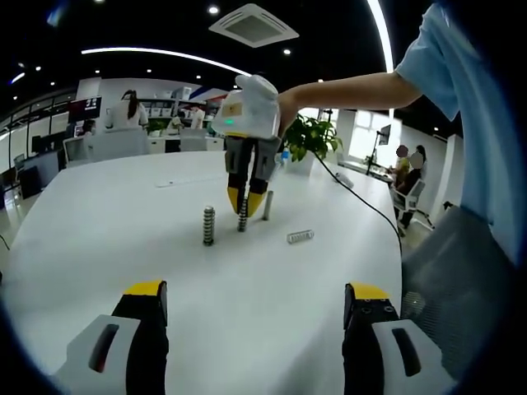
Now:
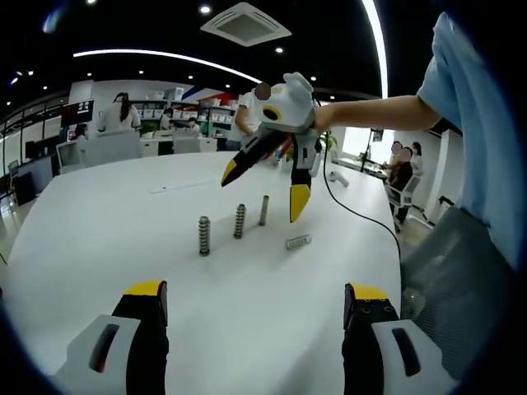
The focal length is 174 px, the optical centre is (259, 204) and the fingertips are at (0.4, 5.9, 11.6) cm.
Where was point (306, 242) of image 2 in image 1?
[309, 237]
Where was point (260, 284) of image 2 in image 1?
[261, 275]
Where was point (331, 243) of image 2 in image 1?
[333, 240]
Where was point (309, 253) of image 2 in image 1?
[311, 247]
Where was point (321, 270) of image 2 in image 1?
[322, 264]
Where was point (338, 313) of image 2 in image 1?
[338, 312]
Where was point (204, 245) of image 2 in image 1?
[208, 235]
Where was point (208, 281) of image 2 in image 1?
[210, 270]
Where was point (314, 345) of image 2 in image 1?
[314, 343]
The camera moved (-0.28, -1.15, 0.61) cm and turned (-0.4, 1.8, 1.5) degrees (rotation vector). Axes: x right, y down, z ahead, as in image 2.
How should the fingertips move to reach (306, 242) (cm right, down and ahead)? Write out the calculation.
Match in image 1: (309, 237)
Lens distortion: small
Without the rotation = (309, 237) rotated by (0.4, -1.8, -1.5) degrees = (304, 234)
Parallax in y = 234 - 242 = -8 px, too small to triangulate
Depth: about 29.5 cm
Right of the camera: about 8.4 cm
Down from the camera: about 6.7 cm
From the fingertips = (right, down, depth) - fingertips = (8.4, 6.7, 29.5) - (0.4, 5.9, 11.6) = (8.0, 0.8, 17.9) cm
Is that point where the fingertips would close? no
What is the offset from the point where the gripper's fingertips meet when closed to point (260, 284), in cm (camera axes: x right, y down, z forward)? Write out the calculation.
Match in image 1: (261, 275)
Lens distortion: too large to triangulate
Depth: about 20.1 cm
Right of the camera: about 0.1 cm
Down from the camera: about 10.0 cm
From the fingertips = (right, down, depth) - fingertips = (0.1, 10.0, 20.1) - (0.4, 5.9, 11.6) = (-0.3, 4.1, 8.5) cm
Is that point where the fingertips would close? no
